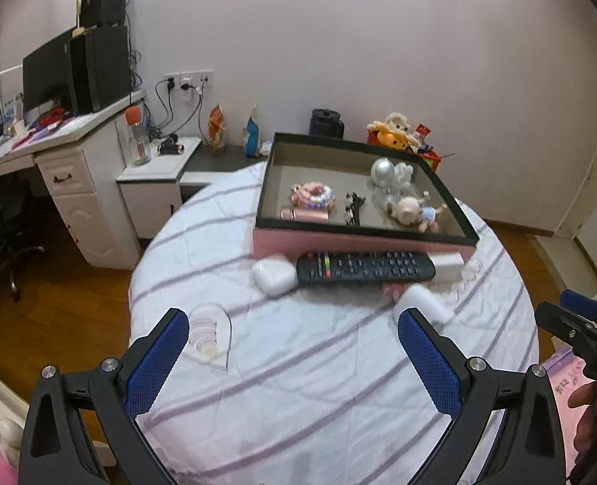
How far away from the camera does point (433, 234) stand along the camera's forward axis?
0.26 metres

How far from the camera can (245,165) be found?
40.60 inches

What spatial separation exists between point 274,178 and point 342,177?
0.12m

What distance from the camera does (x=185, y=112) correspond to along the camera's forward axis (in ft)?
3.36

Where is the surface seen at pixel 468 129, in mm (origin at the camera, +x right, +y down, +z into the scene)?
(999, -645, 1121)

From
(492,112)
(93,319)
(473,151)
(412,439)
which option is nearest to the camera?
(412,439)

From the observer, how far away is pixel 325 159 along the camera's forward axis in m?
0.44

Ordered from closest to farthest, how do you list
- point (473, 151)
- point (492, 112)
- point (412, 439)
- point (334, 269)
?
point (412, 439)
point (334, 269)
point (492, 112)
point (473, 151)

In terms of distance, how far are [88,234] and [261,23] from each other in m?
1.20

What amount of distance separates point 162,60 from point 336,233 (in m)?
1.21

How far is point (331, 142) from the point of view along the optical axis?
1.378 ft

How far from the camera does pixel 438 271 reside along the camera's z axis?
26.3cm

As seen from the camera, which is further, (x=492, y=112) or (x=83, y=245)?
(x=492, y=112)

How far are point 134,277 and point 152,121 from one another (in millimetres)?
1157

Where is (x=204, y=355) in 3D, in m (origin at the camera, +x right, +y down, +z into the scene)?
(-0.081, 0.098, 0.193)

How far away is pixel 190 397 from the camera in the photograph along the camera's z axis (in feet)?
0.54

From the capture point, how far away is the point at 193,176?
3.096 ft

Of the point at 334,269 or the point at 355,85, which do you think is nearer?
the point at 334,269

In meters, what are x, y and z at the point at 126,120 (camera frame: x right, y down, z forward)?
(-0.715, -0.506, 0.784)

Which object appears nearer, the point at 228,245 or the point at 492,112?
the point at 228,245

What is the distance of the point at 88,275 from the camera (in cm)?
97.7

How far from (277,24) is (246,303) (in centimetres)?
112.6

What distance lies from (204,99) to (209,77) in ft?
0.38
